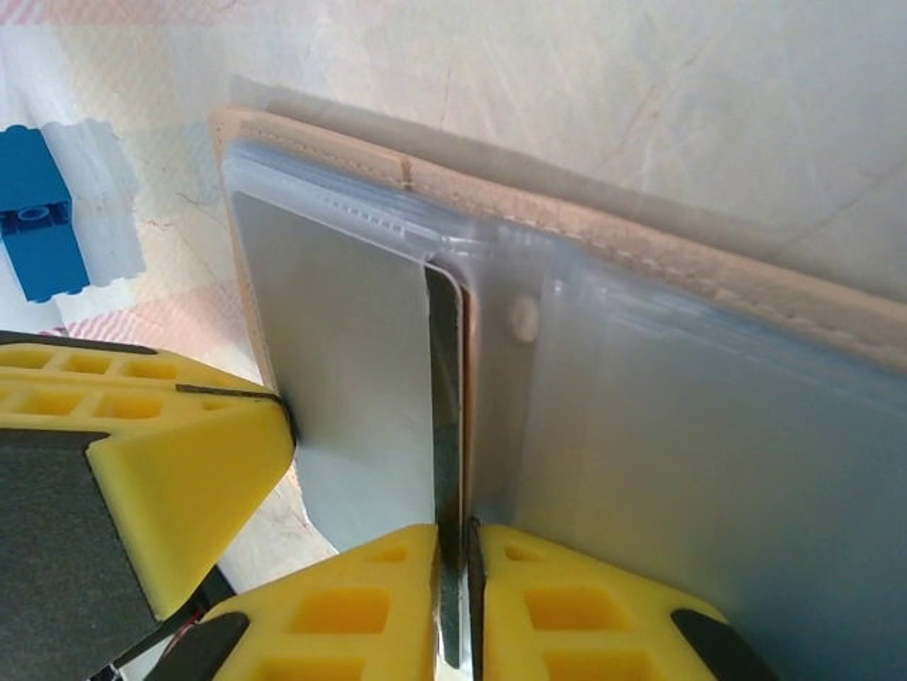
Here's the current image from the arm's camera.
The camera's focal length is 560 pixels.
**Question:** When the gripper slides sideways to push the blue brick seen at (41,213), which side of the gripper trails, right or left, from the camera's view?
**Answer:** right

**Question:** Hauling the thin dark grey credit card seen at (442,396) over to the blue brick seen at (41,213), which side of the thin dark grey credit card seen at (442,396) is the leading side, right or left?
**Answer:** left

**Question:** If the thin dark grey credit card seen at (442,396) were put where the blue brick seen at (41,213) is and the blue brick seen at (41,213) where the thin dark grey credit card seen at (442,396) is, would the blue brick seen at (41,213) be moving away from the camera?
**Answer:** no

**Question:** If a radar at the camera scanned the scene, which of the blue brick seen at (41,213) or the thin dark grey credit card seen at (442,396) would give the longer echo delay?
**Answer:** the blue brick

